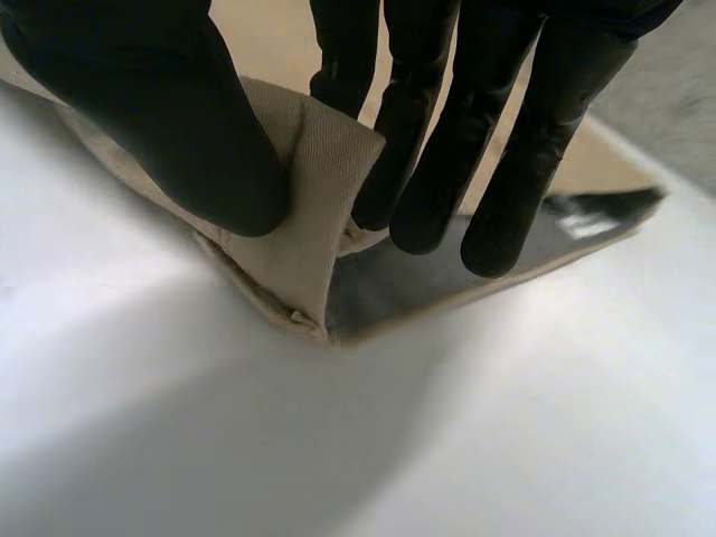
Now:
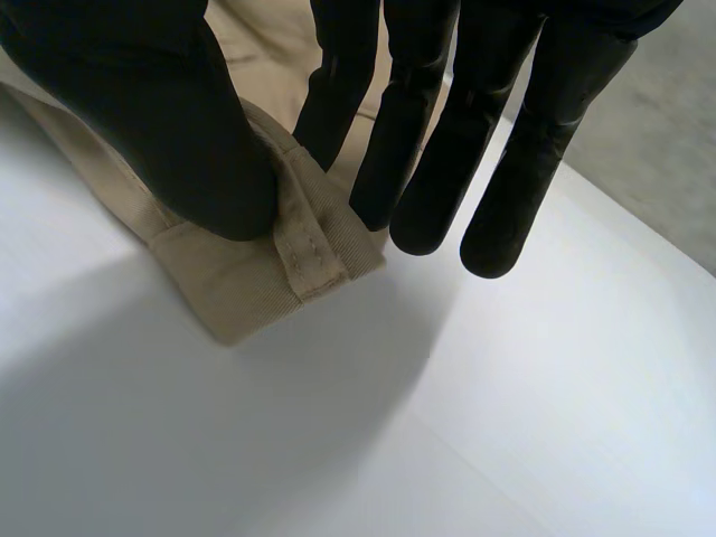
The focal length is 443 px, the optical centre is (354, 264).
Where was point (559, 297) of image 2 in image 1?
out of view
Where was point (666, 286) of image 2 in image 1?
out of view
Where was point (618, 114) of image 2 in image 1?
out of view
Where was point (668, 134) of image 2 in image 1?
out of view
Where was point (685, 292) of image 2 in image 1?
out of view
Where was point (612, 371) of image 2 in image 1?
out of view
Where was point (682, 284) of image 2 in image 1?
out of view
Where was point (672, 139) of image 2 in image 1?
out of view
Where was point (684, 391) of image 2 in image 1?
out of view
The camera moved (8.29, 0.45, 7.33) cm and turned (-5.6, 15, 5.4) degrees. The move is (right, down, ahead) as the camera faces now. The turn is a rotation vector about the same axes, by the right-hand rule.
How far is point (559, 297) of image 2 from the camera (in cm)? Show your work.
Same point in image 1: out of view, so can't triangulate
Depth by eye ≈ 25.5 cm
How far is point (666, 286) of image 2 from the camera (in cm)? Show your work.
Same point in image 1: out of view, so can't triangulate
Depth by eye ≈ 39.3 cm
